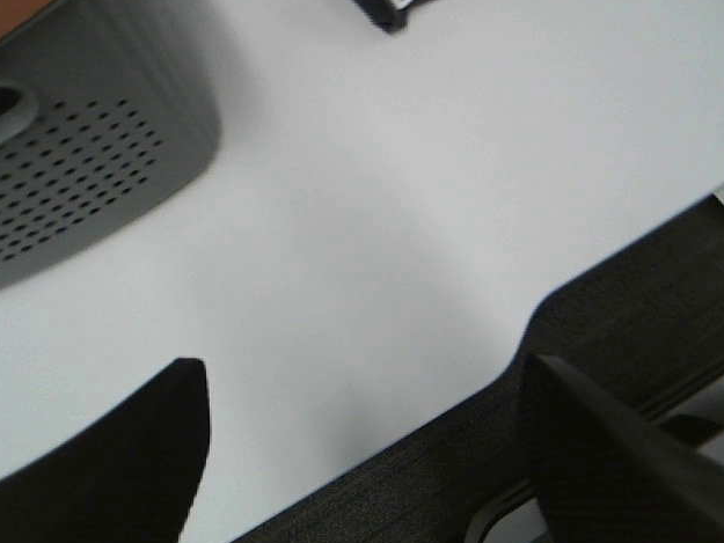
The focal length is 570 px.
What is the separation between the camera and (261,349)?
0.33 meters

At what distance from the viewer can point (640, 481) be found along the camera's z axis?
0.250 feet

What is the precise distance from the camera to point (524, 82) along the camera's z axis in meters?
0.36

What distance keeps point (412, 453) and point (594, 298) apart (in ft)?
1.41

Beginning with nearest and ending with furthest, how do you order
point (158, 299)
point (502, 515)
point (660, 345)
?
point (158, 299), point (502, 515), point (660, 345)

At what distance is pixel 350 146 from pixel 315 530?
81.0 cm

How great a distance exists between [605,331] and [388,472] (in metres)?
0.46

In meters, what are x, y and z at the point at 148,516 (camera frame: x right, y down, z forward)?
(-0.033, 0.038, 0.092)

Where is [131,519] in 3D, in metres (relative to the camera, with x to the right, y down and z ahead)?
(-0.033, 0.036, 0.085)

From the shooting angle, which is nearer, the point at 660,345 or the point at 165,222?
the point at 165,222

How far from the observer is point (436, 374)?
321 millimetres

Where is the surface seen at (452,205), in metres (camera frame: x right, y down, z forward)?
(0.055, -0.040, 0.347)

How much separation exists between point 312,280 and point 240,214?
0.06m

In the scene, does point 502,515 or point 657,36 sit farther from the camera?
point 502,515

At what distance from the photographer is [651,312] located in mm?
1043

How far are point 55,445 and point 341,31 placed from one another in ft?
1.01

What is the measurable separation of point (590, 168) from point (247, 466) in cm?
26.4

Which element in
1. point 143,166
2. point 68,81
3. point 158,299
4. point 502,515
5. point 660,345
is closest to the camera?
point 68,81

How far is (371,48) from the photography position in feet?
1.24

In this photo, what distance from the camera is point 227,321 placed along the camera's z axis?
0.34 meters

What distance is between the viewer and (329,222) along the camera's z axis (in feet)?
1.14

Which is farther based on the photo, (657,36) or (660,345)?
(660,345)

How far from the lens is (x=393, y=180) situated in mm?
353
